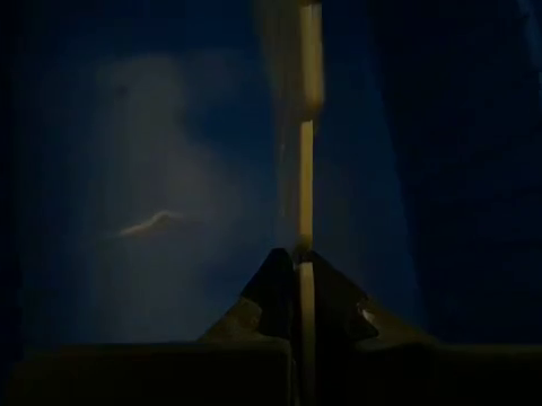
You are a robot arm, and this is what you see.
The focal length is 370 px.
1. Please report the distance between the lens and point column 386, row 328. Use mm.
Around 62 millimeters.
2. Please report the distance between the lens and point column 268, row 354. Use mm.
Around 34 millimeters.
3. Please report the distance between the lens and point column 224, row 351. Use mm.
Around 34 millimeters.
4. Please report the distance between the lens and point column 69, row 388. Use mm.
Around 34 millimeters.
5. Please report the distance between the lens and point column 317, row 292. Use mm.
Around 77 millimeters.
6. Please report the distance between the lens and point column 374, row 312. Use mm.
Around 68 millimeters.
